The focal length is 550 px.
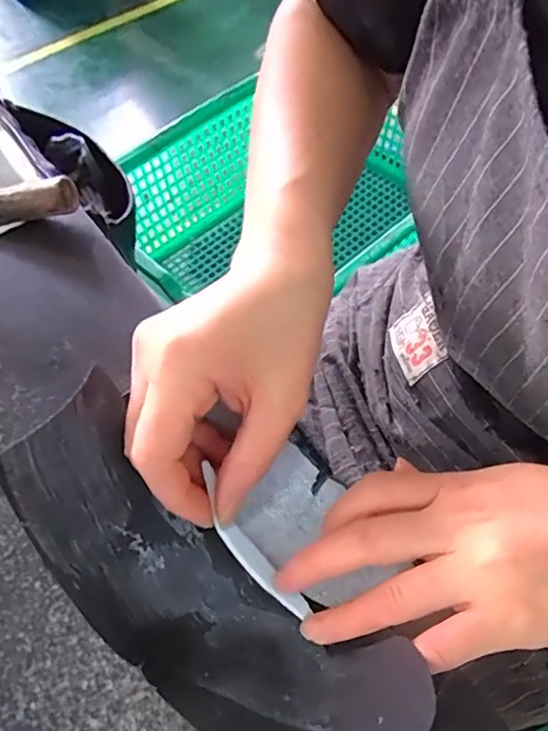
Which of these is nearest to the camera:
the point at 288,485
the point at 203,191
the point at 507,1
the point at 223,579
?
the point at 507,1

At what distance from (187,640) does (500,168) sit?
0.220m

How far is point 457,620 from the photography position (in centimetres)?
18.2

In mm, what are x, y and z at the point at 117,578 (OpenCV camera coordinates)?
(-67, 92, 225)

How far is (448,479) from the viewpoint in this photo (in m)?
0.217

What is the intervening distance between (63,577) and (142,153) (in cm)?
66.7

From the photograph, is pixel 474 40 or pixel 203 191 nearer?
pixel 474 40

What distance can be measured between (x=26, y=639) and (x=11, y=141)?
42.4 centimetres

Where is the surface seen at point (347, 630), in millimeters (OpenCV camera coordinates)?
(30, 109, 207)

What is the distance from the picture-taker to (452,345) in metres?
0.294

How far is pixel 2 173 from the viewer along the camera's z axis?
49.3 cm

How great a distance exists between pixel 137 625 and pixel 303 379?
0.409 feet

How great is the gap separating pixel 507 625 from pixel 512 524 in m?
0.036

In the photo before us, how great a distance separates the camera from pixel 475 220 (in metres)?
0.229

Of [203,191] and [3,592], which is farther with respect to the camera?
[203,191]

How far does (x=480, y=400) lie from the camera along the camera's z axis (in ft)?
1.073

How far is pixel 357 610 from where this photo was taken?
205 millimetres

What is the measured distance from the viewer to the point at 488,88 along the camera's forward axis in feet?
0.720

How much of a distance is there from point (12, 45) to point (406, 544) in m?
2.488

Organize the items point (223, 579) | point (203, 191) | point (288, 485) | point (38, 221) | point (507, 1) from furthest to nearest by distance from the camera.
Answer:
point (203, 191) > point (38, 221) > point (288, 485) > point (223, 579) > point (507, 1)

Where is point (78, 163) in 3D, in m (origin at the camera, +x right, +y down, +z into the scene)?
(-0.184, -0.182, 0.586)

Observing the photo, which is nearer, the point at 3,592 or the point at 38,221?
the point at 3,592

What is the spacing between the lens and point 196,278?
82.3 centimetres
